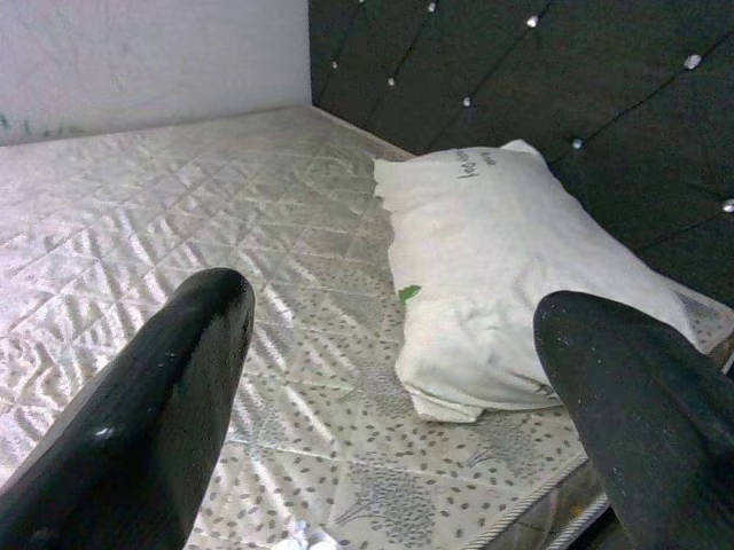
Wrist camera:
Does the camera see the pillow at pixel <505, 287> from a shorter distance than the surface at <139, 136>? yes
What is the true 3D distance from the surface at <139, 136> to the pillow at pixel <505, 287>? 109.8 centimetres
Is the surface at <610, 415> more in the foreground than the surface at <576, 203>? yes
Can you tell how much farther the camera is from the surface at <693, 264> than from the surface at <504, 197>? 9.9 centimetres
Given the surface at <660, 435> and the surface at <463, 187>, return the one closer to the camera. the surface at <660, 435>
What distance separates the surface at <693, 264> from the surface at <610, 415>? 83.7 centimetres
